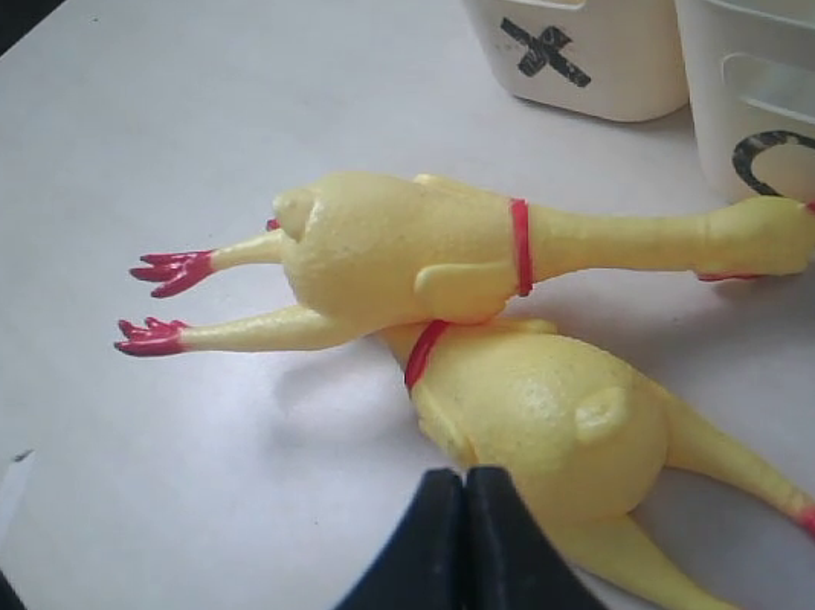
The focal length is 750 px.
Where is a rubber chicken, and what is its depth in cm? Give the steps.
Pixel: (513, 395)
Edge pixels: (583, 568), (688, 406)
Apparent size = sqrt((688 - 583)^2 + (568 - 406)^2) = 193 px
True size: about 8.7 cm
Distance = focal length * true size / apparent size = 750 * 8.7 / 193 = 33.8 cm
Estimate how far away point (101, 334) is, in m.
0.527
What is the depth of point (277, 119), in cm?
59.5
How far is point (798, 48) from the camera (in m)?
0.292
